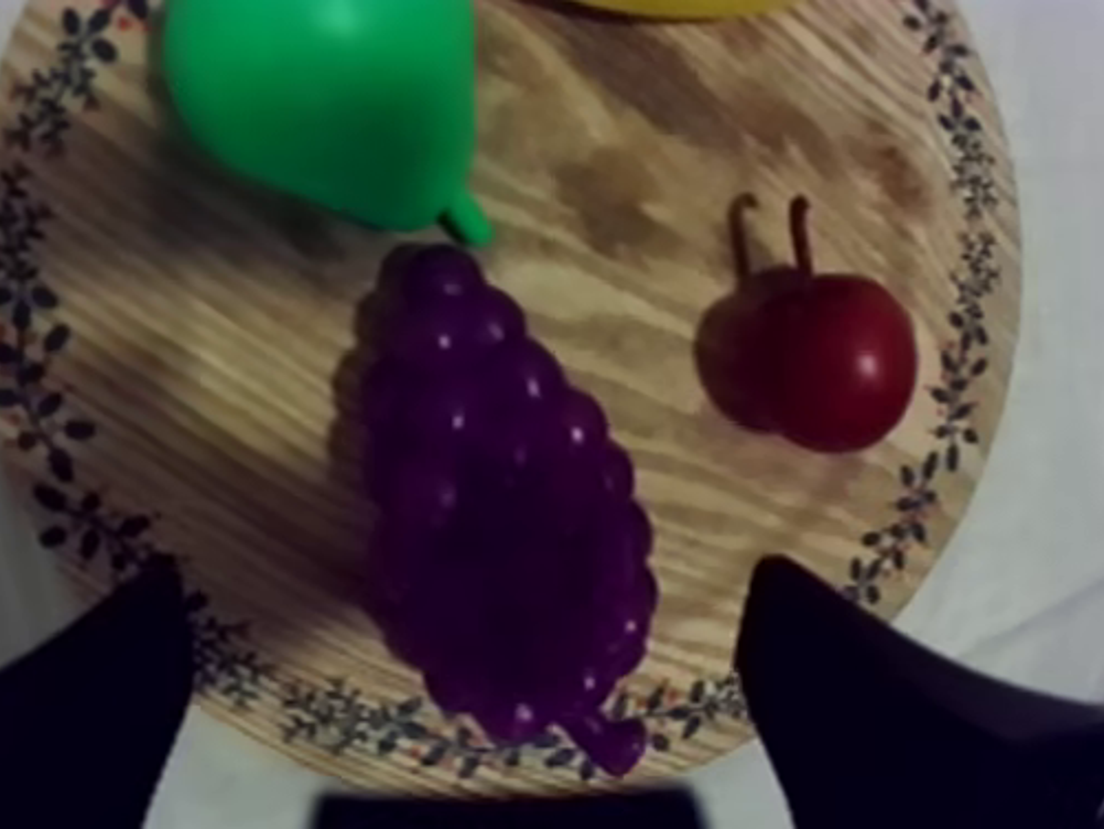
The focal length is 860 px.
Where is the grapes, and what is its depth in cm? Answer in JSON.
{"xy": [501, 519], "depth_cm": 18.4}
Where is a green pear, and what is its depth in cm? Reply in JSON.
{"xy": [333, 102], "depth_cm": 16.1}
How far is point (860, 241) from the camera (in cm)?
24.2
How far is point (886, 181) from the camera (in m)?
0.239
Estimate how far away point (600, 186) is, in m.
0.226
